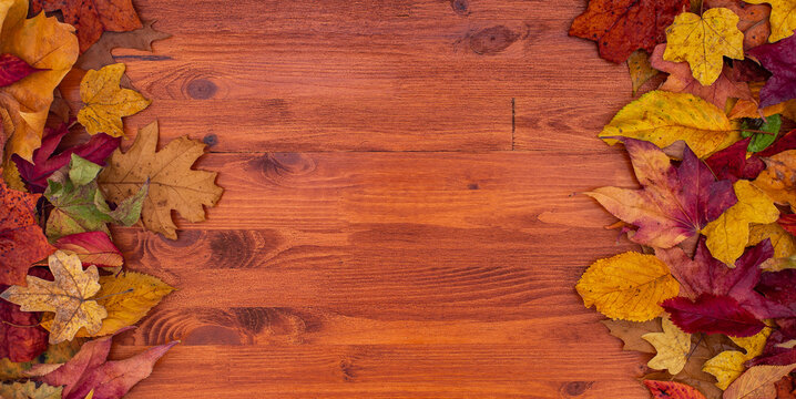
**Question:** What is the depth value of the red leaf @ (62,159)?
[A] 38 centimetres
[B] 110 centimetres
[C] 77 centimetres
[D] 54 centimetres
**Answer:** A

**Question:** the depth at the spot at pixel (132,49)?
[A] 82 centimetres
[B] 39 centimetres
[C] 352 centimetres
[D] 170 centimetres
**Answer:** B

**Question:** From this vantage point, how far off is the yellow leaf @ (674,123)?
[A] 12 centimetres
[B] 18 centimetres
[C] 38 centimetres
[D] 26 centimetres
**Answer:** C

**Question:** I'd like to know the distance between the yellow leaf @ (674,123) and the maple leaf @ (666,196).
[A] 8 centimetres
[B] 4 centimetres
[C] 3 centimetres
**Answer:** B

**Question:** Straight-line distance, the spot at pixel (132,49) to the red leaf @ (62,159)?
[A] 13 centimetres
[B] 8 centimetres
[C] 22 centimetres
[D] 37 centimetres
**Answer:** B

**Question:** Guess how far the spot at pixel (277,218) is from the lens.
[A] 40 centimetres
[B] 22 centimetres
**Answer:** A

